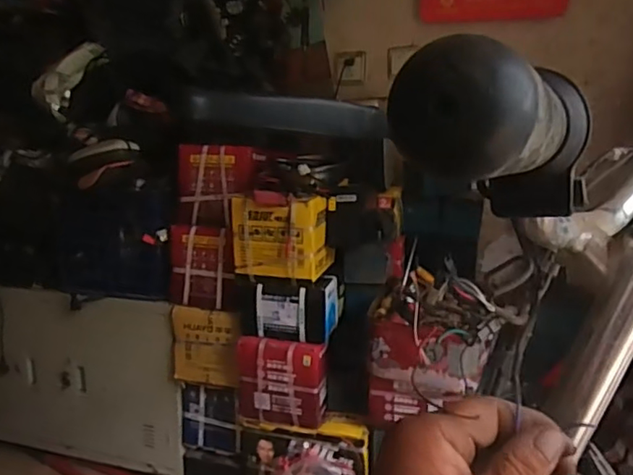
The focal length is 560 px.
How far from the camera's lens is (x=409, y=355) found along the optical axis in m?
1.156

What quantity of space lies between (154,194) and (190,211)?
0.371 feet

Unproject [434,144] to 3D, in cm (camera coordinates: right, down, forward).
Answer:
(2.6, -2.1, 12.8)

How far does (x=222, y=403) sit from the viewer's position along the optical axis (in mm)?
1426

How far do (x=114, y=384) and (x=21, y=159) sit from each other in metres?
0.690

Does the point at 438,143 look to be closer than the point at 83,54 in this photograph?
Yes

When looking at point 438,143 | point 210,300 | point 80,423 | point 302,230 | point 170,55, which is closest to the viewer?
point 438,143

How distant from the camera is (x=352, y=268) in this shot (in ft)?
4.634

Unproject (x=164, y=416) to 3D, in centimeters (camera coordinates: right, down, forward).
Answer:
(-41.0, 48.2, 148.6)

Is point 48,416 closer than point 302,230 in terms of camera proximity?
No

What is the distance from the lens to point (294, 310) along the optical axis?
127.3cm

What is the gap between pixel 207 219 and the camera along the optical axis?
141.6 centimetres

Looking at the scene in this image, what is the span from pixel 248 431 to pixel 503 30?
4.124 ft

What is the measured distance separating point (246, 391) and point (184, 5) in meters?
1.182

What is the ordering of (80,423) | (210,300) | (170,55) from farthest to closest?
(170,55) → (80,423) → (210,300)

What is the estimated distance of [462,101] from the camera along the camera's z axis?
122 mm

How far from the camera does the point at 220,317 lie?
137.5cm

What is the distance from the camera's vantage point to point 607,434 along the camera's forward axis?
4.088 feet

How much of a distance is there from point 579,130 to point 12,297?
1701 millimetres

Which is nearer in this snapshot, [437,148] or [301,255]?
[437,148]

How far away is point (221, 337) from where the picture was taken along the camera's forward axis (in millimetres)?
1376

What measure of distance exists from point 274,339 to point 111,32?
104.8cm

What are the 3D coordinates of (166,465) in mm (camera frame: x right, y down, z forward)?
(-411, 621, 1507)
